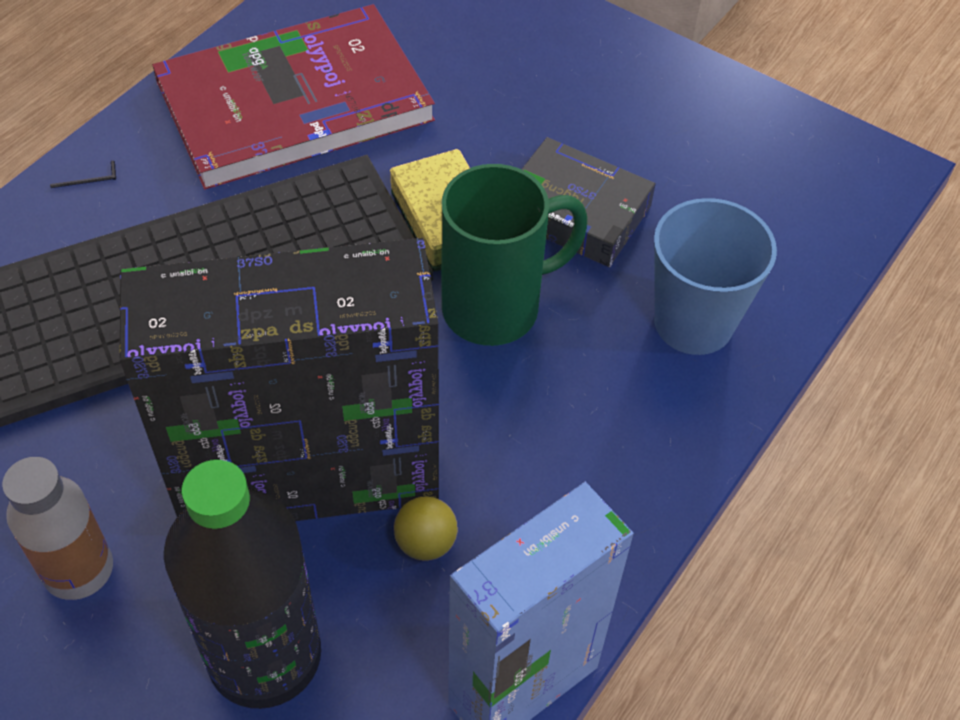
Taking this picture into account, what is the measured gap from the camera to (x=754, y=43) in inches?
80.97

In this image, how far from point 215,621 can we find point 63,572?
6.16 inches

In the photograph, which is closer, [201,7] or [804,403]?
[804,403]

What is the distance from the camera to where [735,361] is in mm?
891

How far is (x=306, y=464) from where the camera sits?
75.2 centimetres

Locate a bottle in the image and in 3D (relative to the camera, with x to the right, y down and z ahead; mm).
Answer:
(243, 587), at (-117, 112, 617)

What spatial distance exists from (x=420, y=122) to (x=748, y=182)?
269 millimetres

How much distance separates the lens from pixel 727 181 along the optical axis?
992mm

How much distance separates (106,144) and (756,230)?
51.6 cm

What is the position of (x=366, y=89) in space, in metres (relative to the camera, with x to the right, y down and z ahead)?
(-0.092, -0.220, 1.015)

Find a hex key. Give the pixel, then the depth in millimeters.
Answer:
(88,180), 972 millimeters

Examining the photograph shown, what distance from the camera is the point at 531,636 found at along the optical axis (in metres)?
0.62

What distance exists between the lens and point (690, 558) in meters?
0.82

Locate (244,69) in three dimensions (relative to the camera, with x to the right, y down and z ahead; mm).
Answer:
(-193, -239, 1025)

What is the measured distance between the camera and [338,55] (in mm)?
1038

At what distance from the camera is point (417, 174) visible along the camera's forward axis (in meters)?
0.95

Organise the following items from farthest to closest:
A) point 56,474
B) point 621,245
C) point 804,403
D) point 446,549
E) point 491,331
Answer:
point 804,403, point 621,245, point 491,331, point 446,549, point 56,474

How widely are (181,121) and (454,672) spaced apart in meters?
0.52

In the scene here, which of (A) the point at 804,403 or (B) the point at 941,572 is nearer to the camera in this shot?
(B) the point at 941,572
